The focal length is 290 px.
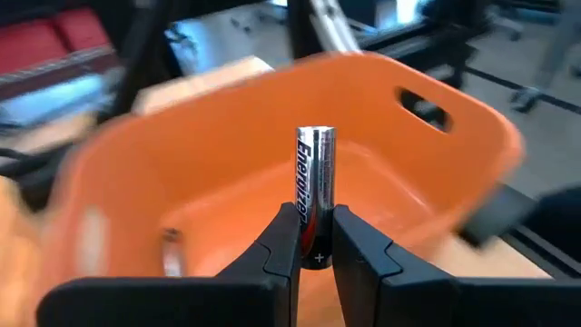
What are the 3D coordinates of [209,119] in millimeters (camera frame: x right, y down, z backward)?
(-58, -33, -205)

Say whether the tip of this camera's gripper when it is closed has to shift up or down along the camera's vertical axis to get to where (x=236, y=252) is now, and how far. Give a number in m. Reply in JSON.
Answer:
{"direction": "down", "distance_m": 0.038}

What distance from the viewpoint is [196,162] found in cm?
21.5

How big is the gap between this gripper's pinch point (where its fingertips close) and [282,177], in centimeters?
13.2

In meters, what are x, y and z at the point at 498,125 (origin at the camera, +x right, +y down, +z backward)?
(0.096, -0.019, -0.136)

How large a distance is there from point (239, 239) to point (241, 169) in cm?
5.8

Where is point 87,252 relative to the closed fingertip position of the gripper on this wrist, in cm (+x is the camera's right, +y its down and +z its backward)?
(-10.3, 2.0, -2.2)

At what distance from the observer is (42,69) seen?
1704 mm

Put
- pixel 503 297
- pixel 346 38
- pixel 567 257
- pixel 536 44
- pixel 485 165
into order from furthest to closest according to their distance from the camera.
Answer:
pixel 536 44 > pixel 346 38 > pixel 567 257 > pixel 485 165 > pixel 503 297

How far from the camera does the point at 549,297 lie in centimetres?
3.5

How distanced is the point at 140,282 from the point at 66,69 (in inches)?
89.01

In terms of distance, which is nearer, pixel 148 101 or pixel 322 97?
pixel 322 97

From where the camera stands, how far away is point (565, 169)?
1.228 metres

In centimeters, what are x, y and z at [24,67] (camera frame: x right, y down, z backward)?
(-153.7, -56.5, -166.6)

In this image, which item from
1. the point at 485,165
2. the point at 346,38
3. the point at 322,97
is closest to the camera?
the point at 485,165

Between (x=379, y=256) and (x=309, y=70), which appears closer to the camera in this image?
(x=379, y=256)

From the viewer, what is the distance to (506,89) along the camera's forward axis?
1.726 metres

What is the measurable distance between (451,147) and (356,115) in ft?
0.279

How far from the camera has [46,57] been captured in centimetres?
169.6

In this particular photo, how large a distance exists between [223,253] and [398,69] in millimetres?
168

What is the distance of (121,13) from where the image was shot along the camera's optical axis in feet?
1.906

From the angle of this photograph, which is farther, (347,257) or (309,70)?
(309,70)

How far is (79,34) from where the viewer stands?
67.89 inches

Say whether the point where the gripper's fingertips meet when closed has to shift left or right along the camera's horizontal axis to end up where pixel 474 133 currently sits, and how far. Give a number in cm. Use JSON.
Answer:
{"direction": "right", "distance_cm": 8.2}

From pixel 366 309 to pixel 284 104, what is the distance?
17.3 centimetres

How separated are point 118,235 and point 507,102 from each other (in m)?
2.003

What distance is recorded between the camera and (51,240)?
0.395ft
